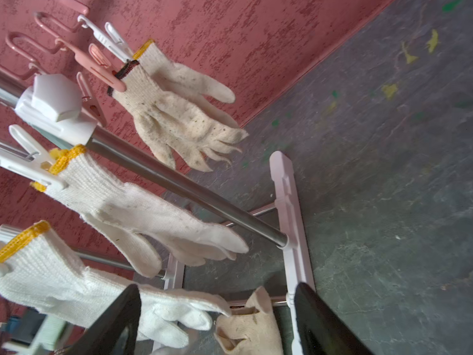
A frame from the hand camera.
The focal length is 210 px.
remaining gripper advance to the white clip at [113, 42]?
approximately 261 mm
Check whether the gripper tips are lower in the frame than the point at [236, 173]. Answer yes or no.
yes
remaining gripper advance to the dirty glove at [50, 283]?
approximately 61 mm
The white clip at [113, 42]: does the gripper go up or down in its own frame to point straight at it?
up
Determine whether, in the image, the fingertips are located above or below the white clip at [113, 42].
below
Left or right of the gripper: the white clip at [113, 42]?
left
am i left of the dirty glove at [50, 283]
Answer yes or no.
no
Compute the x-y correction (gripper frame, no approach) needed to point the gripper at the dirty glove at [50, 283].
144 mm to the left and 71 mm down
